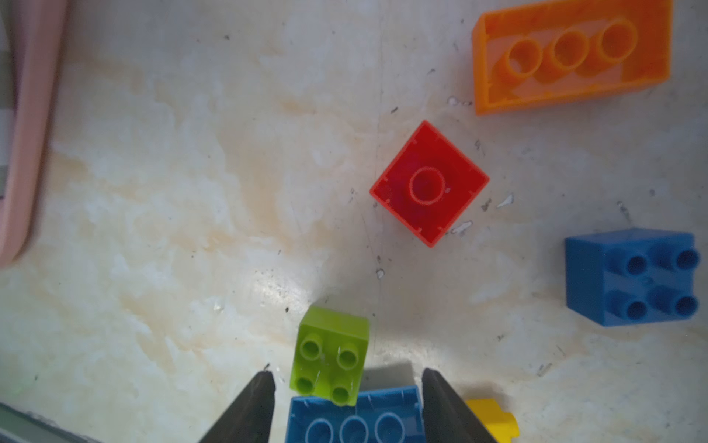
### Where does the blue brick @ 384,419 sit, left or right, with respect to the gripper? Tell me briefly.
Relative to the gripper, the blue brick @ 384,419 is on the right.

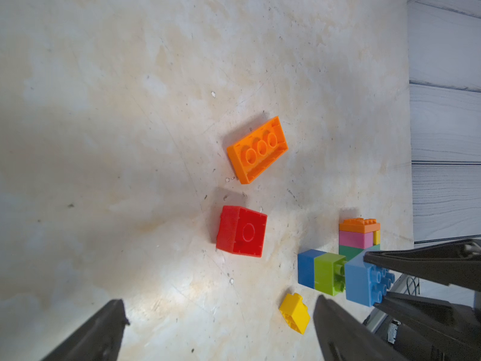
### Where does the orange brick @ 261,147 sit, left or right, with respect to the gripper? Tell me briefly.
Relative to the gripper, the orange brick @ 261,147 is on the right.

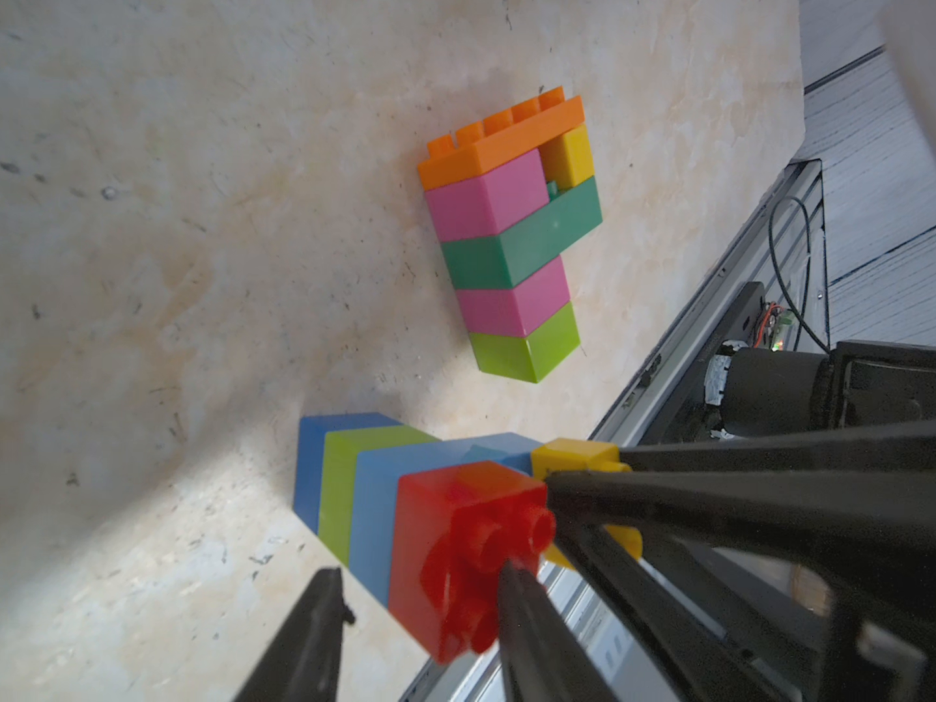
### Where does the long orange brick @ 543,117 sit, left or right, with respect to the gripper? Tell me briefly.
Relative to the gripper, the long orange brick @ 543,117 is on the right.

